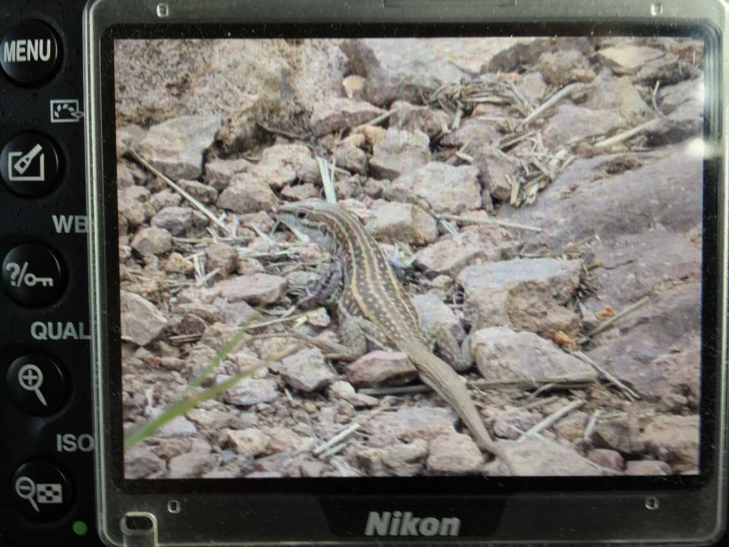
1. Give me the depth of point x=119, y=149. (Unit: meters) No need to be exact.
The camera is 0.10 m from point x=119, y=149.
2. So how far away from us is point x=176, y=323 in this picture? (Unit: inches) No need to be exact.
About 4 in from the camera.
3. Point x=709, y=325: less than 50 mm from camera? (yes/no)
No.
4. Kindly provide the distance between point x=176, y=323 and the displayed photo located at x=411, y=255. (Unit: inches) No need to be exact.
Estimated: 1 in.
